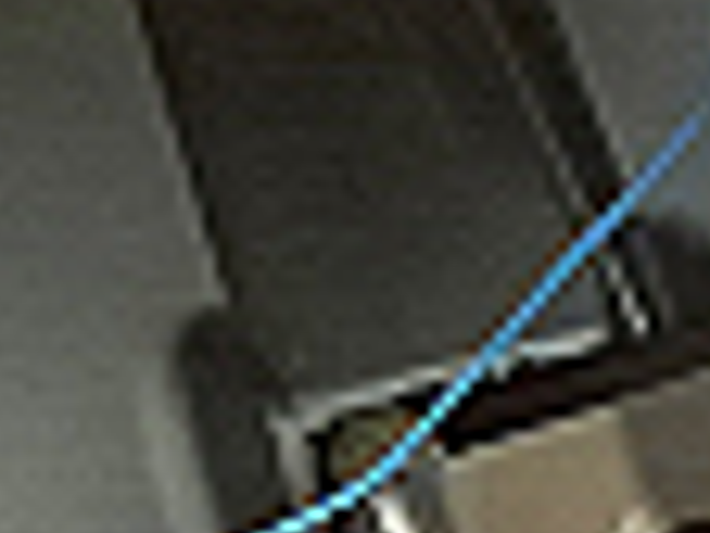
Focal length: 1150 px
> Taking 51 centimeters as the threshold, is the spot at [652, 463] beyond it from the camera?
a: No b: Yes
a
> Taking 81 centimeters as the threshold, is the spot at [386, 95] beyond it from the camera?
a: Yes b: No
b
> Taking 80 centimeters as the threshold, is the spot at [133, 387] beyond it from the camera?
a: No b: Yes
a
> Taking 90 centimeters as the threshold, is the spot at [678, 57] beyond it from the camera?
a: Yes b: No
b
